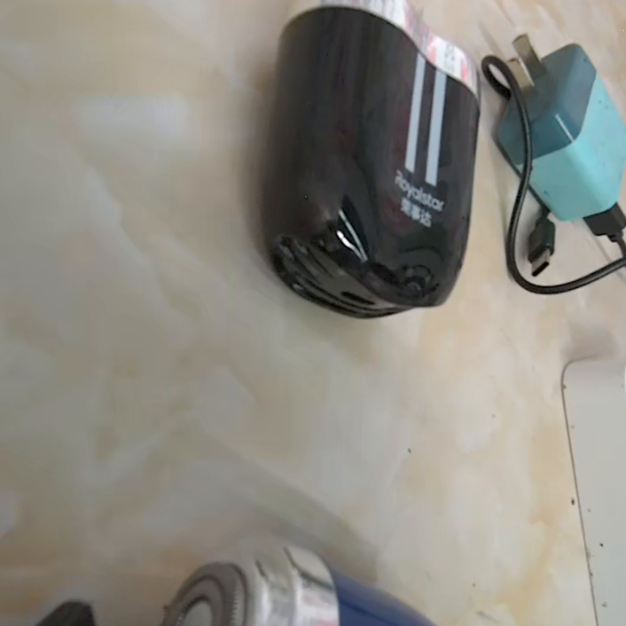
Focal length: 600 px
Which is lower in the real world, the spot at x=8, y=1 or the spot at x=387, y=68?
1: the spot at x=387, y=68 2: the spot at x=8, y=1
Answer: 2
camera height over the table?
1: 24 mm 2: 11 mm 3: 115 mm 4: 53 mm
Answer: 3
